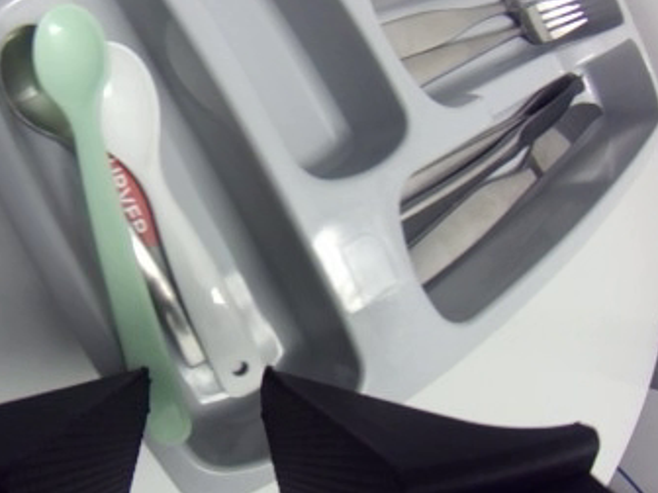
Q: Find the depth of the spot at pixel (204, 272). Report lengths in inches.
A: About 5.6 inches.
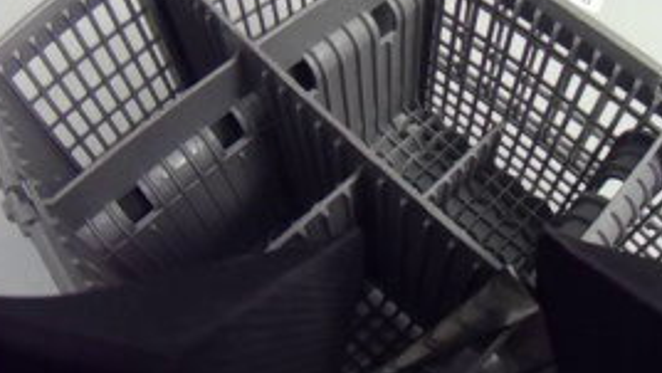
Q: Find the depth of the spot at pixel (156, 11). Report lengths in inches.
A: About 7.3 inches.
